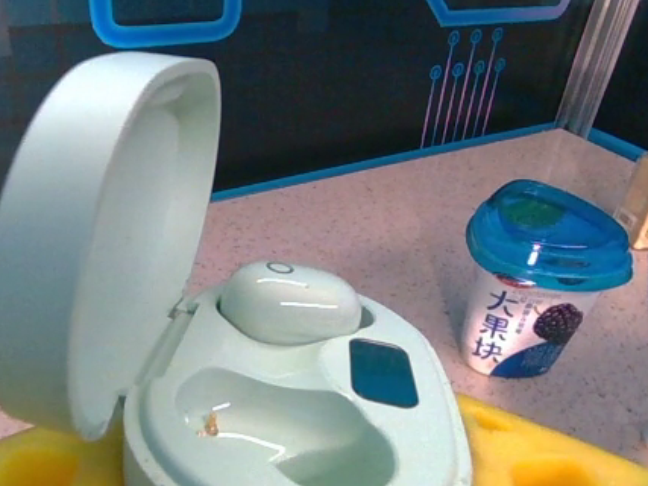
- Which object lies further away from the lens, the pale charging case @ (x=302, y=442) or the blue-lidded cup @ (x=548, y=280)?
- The blue-lidded cup
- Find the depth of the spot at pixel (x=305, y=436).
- 6.9 centimetres
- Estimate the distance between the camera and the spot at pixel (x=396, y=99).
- 67.5 centimetres
